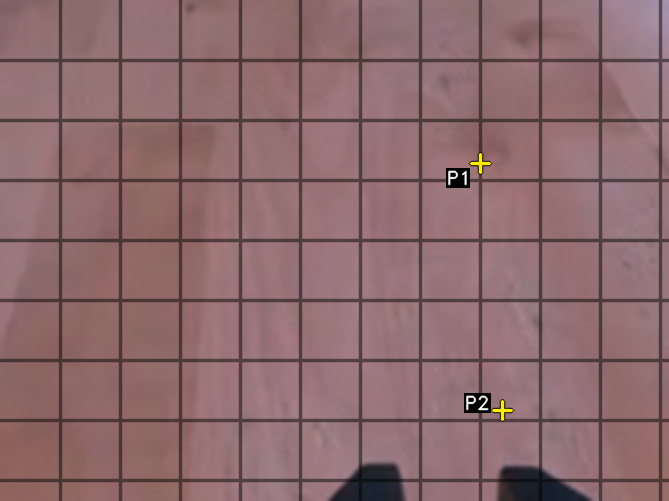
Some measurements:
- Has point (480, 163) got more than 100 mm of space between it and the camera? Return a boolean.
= True
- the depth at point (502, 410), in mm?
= 231
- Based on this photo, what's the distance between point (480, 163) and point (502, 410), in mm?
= 107
